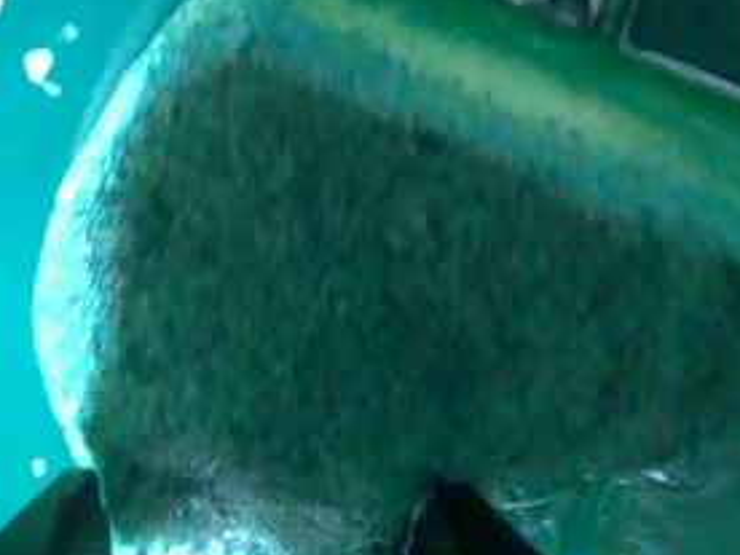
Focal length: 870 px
The spot at pixel <315, 341> is how far from the camera (centimeters)? -> About 8.2 cm
Estimate the distance from the camera to the spot at pixel <639, 68>. (Unit: centimeters) -> About 8.3 cm
How far off is the spot at pixel <237, 325> from whoever took this picture (centimeters)? -> About 8.1 cm
How far into the scene is the spot at pixel <725, 124>, counting from the camera (centimeters)? -> About 8.4 cm
Checking: how far is the spot at pixel <419, 146> from my camera right now (centimeters)? -> About 7.6 cm
Please tell me the depth of the spot at pixel <357, 22> as seen from the camera. (Unit: centimeters) -> About 7.4 cm
